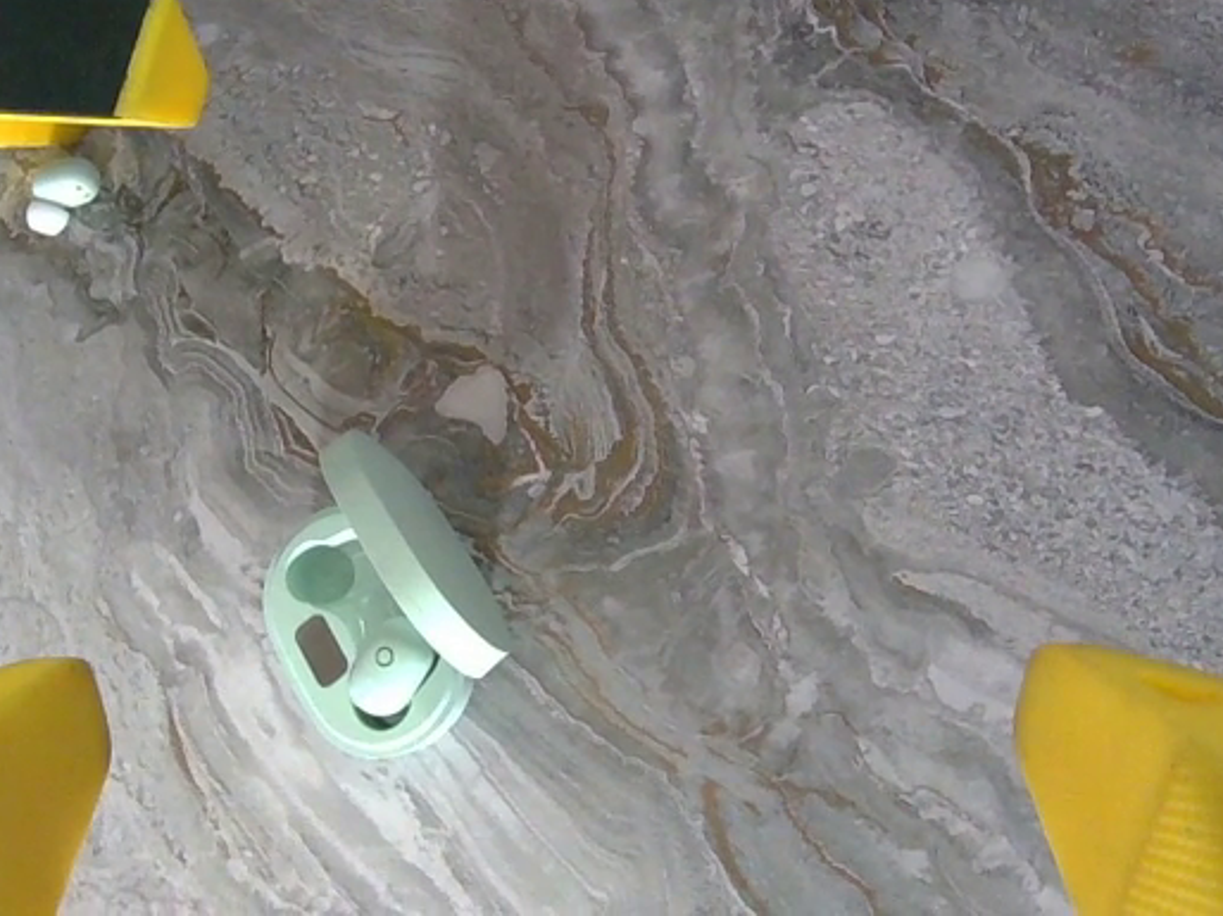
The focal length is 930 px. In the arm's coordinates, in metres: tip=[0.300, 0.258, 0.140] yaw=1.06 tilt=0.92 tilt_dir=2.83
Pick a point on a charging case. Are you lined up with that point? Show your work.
Charging case: pixel (369, 619)
Where the gripper would land if lowered straight down: (707, 748)
Error right in the image: about -0.071 m
Error up in the image: about 0.028 m
Image right, in the arm's axes = (cos(yaw), sin(yaw)) = (cos(1.06), sin(1.06)) = (0.489, 0.872)
Image up, in the arm's axes = (-sin(yaw), cos(yaw)) = (-0.872, 0.489)
Move = error right * image right + error up * image up = -0.071 * (0.489, 0.872) + 0.028 * (-0.872, 0.489) = (-0.059, -0.048) m
Goal = tip + move = (0.300, 0.258) + (-0.059, -0.048) = (0.241, 0.210) m
Length of the move = sqrt((-0.059)^2 + (-0.048)^2) = 0.076 m
Lined up (within 0.02 m)? 0.076 >= 0.02, so no
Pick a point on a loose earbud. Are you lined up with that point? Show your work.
Loose earbud: pixel (55, 196)
Where the gripper would land if lowered straight down: (707, 748)
Error right in the image: about -0.193 m
Error up in the image: about 0.168 m
Image right, in the arm's axes = (cos(yaw), sin(yaw)) = (cos(1.06), sin(1.06)) = (0.489, 0.872)
Image up, in the arm's axes = (-sin(yaw), cos(yaw)) = (-0.872, 0.489)
Move = error right * image right + error up * image up = -0.193 * (0.489, 0.872) + 0.168 * (-0.872, 0.489) = (-0.241, -0.086) m
Goal = tip + move = (0.300, 0.258) + (-0.241, -0.086) = (0.059, 0.172) m
Length of the move = sqrt((-0.241)^2 + (-0.086)^2) = 0.256 m
Lined up (within 0.02 m)? 0.256 >= 0.02, so no
